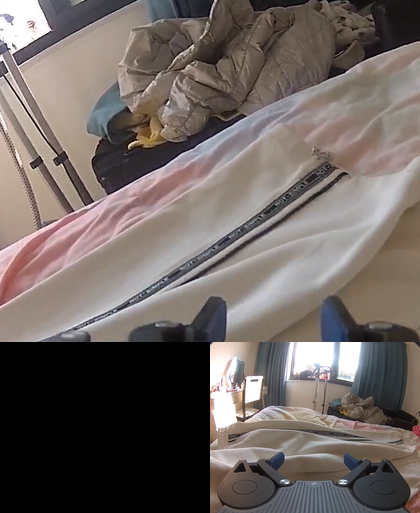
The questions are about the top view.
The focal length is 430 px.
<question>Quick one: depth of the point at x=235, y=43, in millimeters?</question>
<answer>From the lens, the point at x=235, y=43 is about 1181 mm away.</answer>
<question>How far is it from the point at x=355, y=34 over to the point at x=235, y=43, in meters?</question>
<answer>A straight line from the point at x=355, y=34 to the point at x=235, y=43 would be 0.361 m long.</answer>
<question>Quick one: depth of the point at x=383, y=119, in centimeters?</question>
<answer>In this image, the depth of the point at x=383, y=119 is roughly 45.3 cm.</answer>
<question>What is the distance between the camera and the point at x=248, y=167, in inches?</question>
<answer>From where the picture was taken, the point at x=248, y=167 is about 18.1 in away.</answer>
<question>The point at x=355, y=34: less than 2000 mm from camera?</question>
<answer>yep</answer>
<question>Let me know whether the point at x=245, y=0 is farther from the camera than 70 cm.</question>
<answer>yep</answer>
